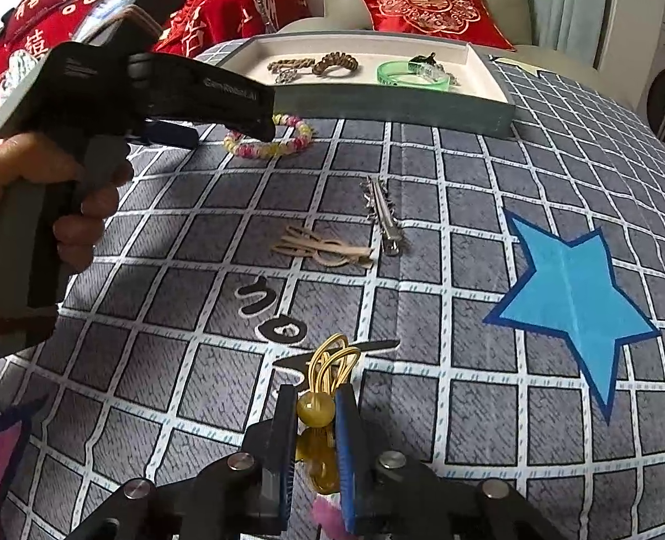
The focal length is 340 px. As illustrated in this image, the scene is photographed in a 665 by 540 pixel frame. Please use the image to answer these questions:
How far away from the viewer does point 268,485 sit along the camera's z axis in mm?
63

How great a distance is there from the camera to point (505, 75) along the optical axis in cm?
36.8

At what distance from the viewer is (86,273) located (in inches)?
7.34

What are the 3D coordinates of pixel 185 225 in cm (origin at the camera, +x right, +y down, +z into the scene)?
(-9.3, -3.1, 20.3)

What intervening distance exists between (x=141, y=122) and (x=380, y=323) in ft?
0.469

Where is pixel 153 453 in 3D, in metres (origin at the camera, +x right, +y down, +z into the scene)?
(-0.079, 0.079, 0.118)

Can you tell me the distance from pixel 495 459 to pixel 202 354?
0.458 feet

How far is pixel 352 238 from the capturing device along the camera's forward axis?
0.187m

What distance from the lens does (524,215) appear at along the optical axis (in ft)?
0.643

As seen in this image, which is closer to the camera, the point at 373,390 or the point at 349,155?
the point at 373,390

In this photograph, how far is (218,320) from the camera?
159 mm

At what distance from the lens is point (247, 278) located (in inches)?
6.86

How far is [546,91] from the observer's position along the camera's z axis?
13.62 inches

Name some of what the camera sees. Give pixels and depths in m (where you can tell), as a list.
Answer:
- silver hair clip [382,208]: 0.188 m
- yellow hair tie [330,361]

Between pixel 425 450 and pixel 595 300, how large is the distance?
13.8cm

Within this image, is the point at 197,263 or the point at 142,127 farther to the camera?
the point at 197,263

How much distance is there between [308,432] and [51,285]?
129 mm

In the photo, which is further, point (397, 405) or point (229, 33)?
point (229, 33)
